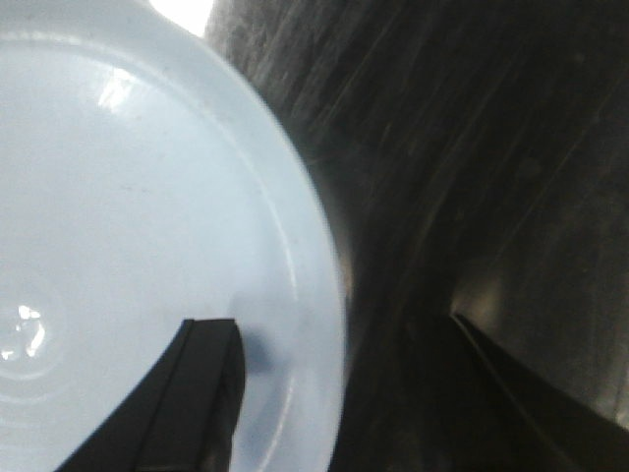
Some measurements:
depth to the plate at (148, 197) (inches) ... 5
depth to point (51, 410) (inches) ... 5
